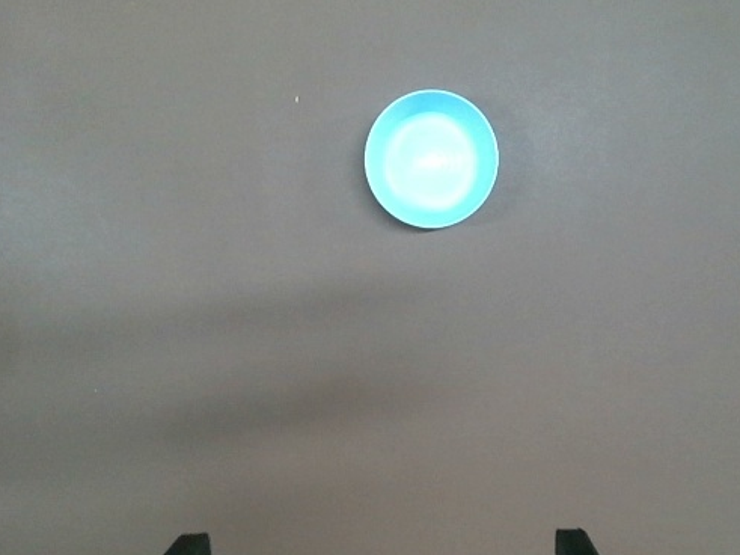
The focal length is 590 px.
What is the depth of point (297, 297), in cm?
58.1
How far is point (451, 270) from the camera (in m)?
0.58
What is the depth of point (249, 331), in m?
0.59
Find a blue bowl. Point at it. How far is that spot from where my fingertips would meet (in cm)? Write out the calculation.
Where the fingertips would meet: pixel (384, 540), depth ≈ 16.4 cm
Blue bowl: pixel (433, 160), depth ≈ 55.1 cm
Ahead = object depth - fingertip depth = 55.1 - 16.4 = 38.7 cm
Right of the fingertips ≈ 2.1 cm
Down from the fingertips ≈ -21.8 cm
Total distance = √(ahead² + right² + down²) = √(38.7² + 2.1² + (-21.8)²) = 44.5 cm
